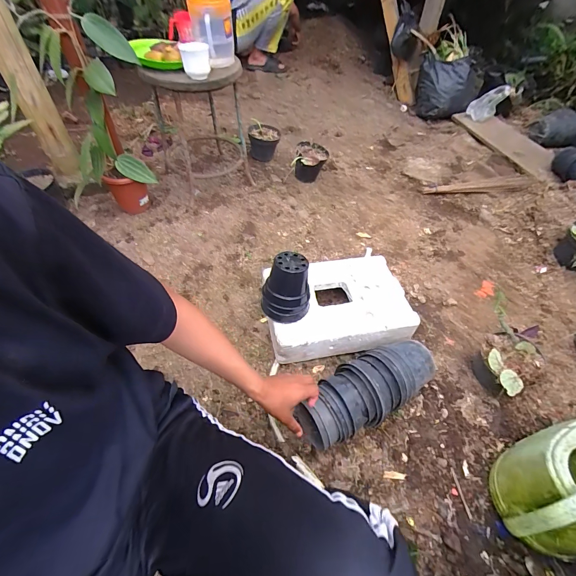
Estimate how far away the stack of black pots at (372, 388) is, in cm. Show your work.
Edge pixels: (301, 427), (431, 354)
Physical size ≈ 35.9 cm
Size in the image = √((431 - 301)² + (427 - 354)²) = 149 px
Focal length ≈ 300 px
Depth = focal length · physical size / size in the image = 300 · 35.9 / 149 = 72.3 cm
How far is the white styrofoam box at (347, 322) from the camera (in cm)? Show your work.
Edge pixels: (268, 324), (404, 289)
Physical size ≈ 40.8 cm
Size in the image = √((404 - 268)² + (324 - 289)²) = 140 px
Depth = focal length · physical size / size in the image = 300 · 40.8 / 140 = 87.4 cm
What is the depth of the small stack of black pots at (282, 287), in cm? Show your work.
Edge pixels: (285, 251), (285, 323)
Physical size ≈ 17.9 cm
Size in the image = 323 - 251 = 72 px
Depth = focal length · physical size / size in the image = 300 · 17.9 / 72 = 74.6 cm
